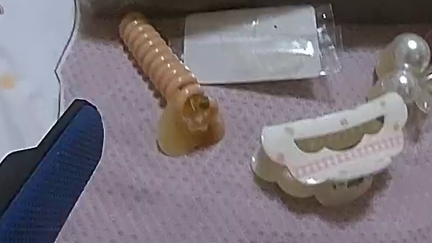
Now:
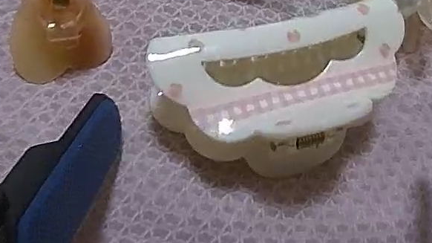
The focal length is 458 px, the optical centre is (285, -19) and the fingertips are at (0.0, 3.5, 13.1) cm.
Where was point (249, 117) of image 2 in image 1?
[321, 170]
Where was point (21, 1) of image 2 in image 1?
[159, 103]
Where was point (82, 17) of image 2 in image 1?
[209, 114]
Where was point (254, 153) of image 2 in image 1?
[322, 191]
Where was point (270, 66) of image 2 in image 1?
[331, 140]
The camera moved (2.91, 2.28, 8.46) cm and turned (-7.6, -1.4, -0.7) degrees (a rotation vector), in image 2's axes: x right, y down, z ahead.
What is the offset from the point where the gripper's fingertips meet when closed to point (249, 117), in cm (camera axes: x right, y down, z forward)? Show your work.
In image 1: (321, 170)
Lens distortion: large, but it mostly cancels out here
Corrected for the turn = (321, 170) rotated by (7.6, 1.4, 0.7) degrees = (329, 103)
Shift in x = 329 - 249 = 80 px
Pixels from centre = 329 - 285 = 44 px
Depth = (focal length * move right - pixels from centre * move ahead) / shift = (458 * 2.91 - 44 * 8.46) / 80 = (1332.78 - 372.24) / 80 = 960.54 / 80 = 12.0 cm
Right of the camera = (x - centre x) * depth / focal length = (249 - 285) * 12.0 / 458 = -0.9 cm
Down from the camera = (y - centre y) * depth / focal length = (117 - (-19)) * 12.0 / 458 = 3.6 cm
Offset = (right, down, depth) - fingertips = (-0.9, 3.6, 12.0) - (0.0, 3.5, 13.1) = (-0.9, 0.1, -1.1) cm
Between the fingers? yes
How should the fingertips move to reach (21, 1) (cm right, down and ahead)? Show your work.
In image 1: (159, 103)
Lens distortion: too large to triangulate
Estimated depth: about 12.2 cm
Right of the camera: about -8.0 cm
Down from the camera: about 0.6 cm
Offset = (right, down, depth) - fingertips = (-8.0, 0.6, 12.2) - (0.0, 3.5, 13.1) = (-8.0, -2.9, -0.9) cm
Between the fingers? no
